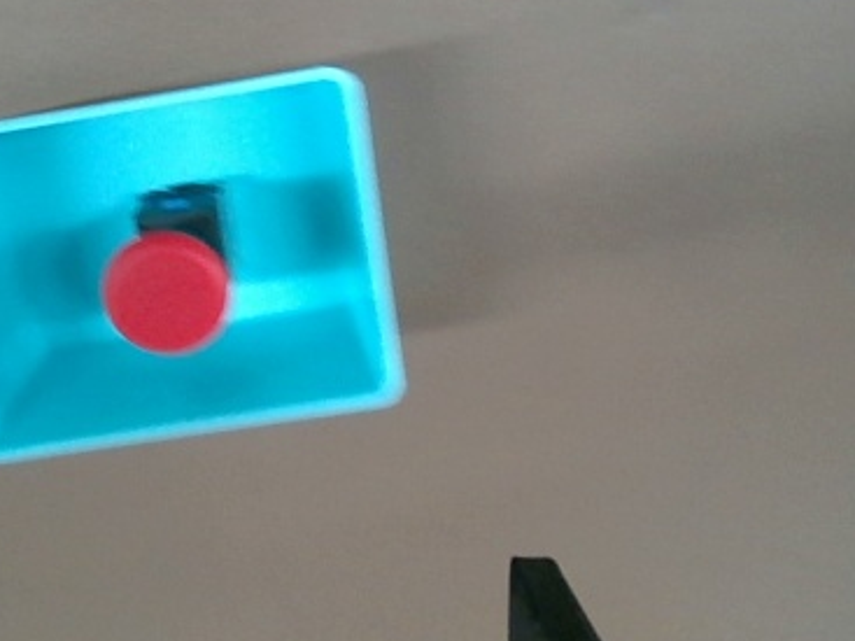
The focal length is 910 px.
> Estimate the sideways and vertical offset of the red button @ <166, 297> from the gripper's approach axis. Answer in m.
Go 0.031 m left and 0.036 m up.
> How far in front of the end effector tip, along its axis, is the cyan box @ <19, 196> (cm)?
17.5 cm from the fingertips.
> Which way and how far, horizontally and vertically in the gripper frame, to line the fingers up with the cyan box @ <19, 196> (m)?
Move 0.096 m left and 0.063 m up.
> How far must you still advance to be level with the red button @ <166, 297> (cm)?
10.7 cm ahead.
